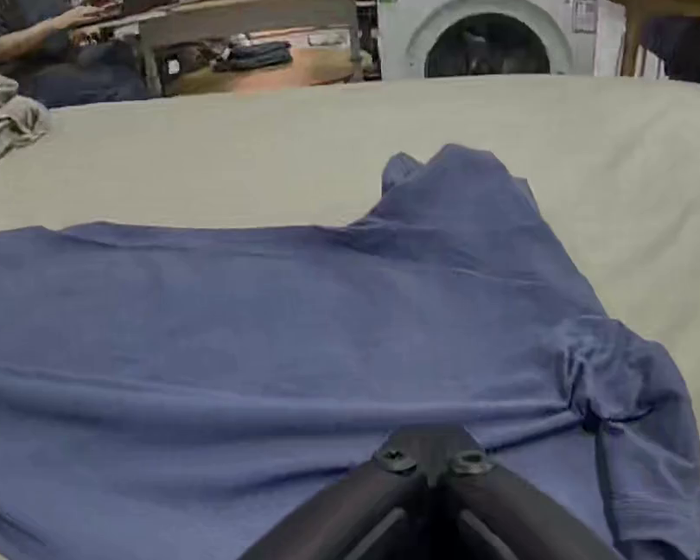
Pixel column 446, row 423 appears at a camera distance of 0.25m.
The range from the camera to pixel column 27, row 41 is 1.24m.
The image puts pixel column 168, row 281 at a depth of 0.38m.
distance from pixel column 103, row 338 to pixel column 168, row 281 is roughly 0.07m
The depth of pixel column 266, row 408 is 0.27m.
